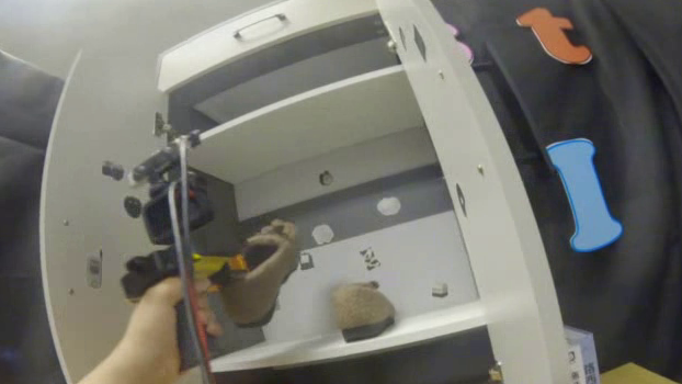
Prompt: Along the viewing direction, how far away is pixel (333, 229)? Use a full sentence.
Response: From the viewpoint of this photo, pixel (333, 229) is 0.788 metres away.

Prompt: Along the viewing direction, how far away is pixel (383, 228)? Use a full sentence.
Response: From the viewpoint of this photo, pixel (383, 228) is 0.755 metres away.

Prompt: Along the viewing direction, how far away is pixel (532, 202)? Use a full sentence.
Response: From the viewpoint of this photo, pixel (532, 202) is 0.748 metres away.

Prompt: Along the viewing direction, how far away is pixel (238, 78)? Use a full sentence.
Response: From the viewpoint of this photo, pixel (238, 78) is 0.722 metres away.

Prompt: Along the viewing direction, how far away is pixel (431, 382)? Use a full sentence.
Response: From the viewpoint of this photo, pixel (431, 382) is 0.618 metres away.

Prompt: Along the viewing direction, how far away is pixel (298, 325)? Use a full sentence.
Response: From the viewpoint of this photo, pixel (298, 325) is 0.746 metres away.

